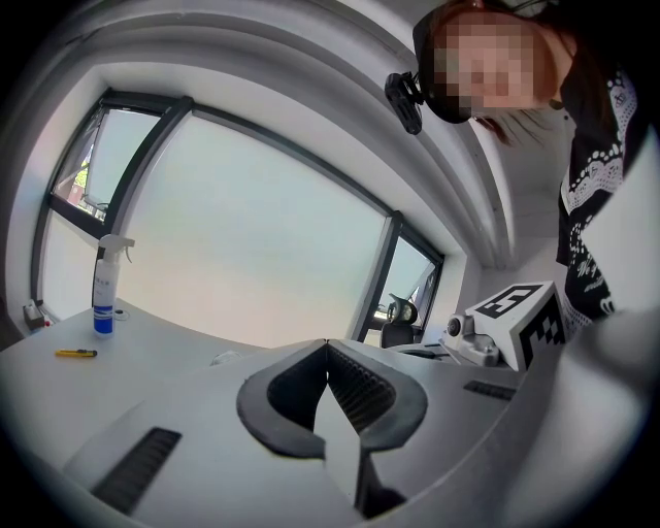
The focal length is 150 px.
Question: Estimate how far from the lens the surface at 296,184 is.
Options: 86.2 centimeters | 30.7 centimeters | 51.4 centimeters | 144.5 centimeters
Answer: 86.2 centimeters

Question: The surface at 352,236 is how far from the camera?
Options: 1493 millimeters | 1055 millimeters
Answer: 1055 millimeters

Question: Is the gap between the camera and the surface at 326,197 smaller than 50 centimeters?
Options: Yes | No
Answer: No

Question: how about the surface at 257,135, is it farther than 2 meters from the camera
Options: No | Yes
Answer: No

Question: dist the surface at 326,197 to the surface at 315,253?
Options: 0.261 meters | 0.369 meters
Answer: 0.369 meters

